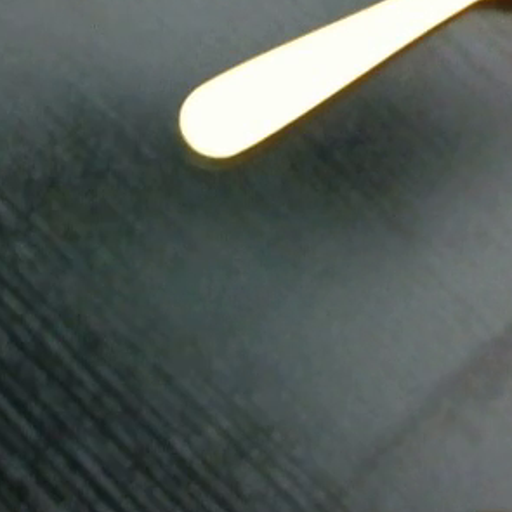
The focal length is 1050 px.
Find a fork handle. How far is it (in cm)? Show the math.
Location: (259, 96)
Edge pixels: (315, 31), (345, 86)
Size in the image = √((345 − 315)² + (86 − 31)²) = 63 px
Actual size ≈ 2.0 cm
Distance from the camera = focal length × actual size ÷ size in the image = 1050 × 2.0 ÷ 63 = 33.3 cm
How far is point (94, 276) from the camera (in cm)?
29.9
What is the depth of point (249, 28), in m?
0.327
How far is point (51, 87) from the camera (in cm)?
31.6
